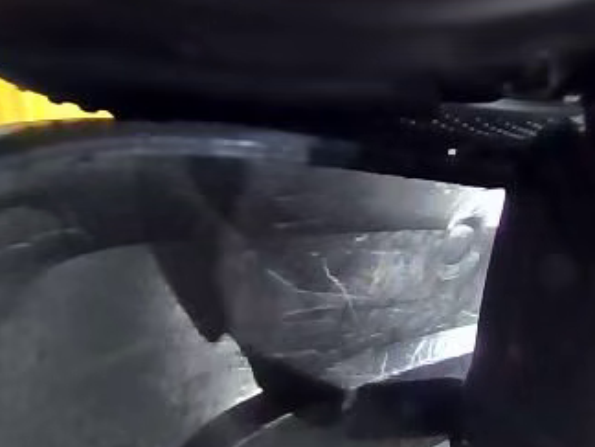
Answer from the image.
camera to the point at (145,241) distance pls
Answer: 86 millimeters.
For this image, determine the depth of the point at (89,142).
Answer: 76 millimeters.
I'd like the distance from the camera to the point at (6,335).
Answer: 87 millimeters.
